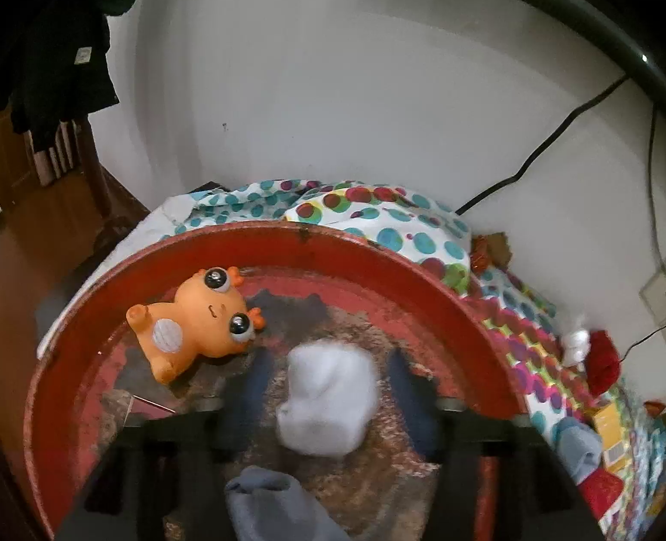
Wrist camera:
Measured point to point, the orange toy animal seen at <196, 321> and the spot at <394, 499> are 157 millimetres apart.
From where the picture was taken, the spot at <394, 499> is about 111 millimetres away.
Relative to the camera, the white sock ball seen at <327, 398> sits at a depth of 114 millimetres.
Of the spot at <499, 373> and the orange toy animal seen at <196, 321>, the camera is closer to the orange toy animal seen at <196, 321>.
The straight-line distance between the grey-blue sock seen at <282, 510> and the white sock ball seen at <327, 398> is 58 millimetres.
From where the picture was taken, the grey-blue sock seen at <282, 510> is about 71 millimetres away.
Measured from the camera, the spot at <376, 490> is 115 millimetres away.
